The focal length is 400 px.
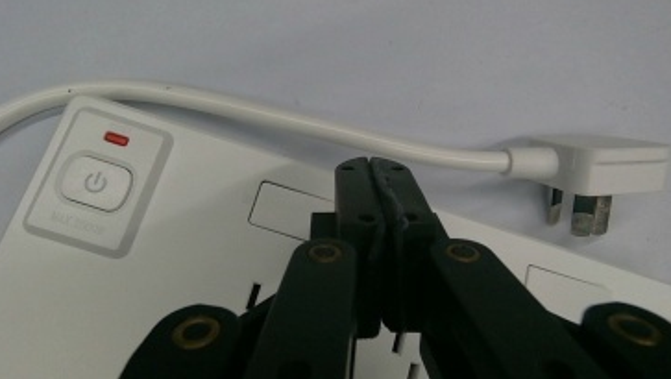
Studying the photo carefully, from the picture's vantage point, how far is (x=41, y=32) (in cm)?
14.8

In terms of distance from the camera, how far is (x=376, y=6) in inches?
6.63

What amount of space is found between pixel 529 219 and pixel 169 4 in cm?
16.5

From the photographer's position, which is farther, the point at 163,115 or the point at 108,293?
the point at 163,115

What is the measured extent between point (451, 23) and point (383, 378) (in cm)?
14.3

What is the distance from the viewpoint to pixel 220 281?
115 mm

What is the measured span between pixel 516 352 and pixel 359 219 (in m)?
0.04

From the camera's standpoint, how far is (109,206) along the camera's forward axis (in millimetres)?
113

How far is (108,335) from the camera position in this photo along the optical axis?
0.357 ft

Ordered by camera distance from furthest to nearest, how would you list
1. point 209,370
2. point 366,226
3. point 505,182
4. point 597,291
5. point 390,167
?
point 505,182
point 597,291
point 390,167
point 366,226
point 209,370

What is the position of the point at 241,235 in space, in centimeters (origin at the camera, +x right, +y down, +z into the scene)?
(-2.8, 1.4, 11.8)

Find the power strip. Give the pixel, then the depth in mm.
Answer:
[137, 272], 113 mm

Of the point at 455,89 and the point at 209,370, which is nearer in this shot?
the point at 209,370

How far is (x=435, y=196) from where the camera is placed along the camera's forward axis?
155mm

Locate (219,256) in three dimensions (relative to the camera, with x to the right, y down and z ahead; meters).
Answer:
(-0.034, 0.019, 0.116)

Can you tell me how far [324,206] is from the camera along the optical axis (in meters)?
0.12

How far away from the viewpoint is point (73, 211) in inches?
4.41

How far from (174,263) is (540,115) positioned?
0.15m
